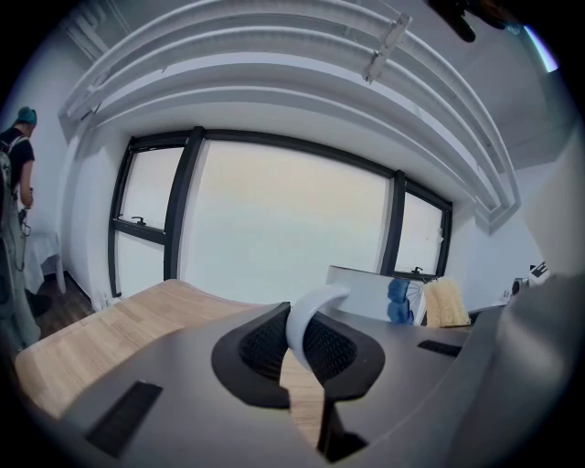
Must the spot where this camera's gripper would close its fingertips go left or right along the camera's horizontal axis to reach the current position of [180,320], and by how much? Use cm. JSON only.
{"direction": "left", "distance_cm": 38.2}

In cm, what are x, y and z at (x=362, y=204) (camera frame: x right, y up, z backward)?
(55.3, 25.3, -99.5)

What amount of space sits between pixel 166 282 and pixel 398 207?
160.9 cm

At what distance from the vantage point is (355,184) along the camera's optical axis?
985mm

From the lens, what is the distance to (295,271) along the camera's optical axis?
3.144 ft

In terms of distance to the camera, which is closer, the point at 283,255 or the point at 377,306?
the point at 377,306

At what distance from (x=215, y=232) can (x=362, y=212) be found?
3.606 feet

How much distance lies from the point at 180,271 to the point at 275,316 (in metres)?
1.181

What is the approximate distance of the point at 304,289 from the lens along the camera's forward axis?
0.968 m

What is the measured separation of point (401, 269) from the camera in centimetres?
100.9

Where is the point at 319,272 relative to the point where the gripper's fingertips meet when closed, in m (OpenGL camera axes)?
(0.196, -0.207, -0.864)

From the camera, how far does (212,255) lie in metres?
0.910

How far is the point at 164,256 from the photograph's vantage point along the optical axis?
2.572ft

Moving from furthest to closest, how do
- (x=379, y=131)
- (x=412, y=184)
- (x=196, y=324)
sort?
1. (x=412, y=184)
2. (x=379, y=131)
3. (x=196, y=324)

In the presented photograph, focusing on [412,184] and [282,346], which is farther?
[412,184]

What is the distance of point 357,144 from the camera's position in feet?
2.610

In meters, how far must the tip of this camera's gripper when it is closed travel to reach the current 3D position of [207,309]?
0.548

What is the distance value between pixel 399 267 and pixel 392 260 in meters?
0.181

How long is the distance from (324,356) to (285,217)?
0.902 m

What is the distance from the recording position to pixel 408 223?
1.002 meters

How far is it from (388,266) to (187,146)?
1764 millimetres

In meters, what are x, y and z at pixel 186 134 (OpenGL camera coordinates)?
(-0.815, 0.801, -0.788)

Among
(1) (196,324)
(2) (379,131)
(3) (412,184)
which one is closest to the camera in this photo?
(1) (196,324)

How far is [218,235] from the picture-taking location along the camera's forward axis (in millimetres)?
910

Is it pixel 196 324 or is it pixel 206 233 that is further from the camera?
pixel 206 233

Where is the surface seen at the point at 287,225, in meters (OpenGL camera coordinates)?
(-0.025, 0.079, -0.946)

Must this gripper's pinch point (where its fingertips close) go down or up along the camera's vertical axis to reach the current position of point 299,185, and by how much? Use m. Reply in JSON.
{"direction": "up", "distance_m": 0.421}
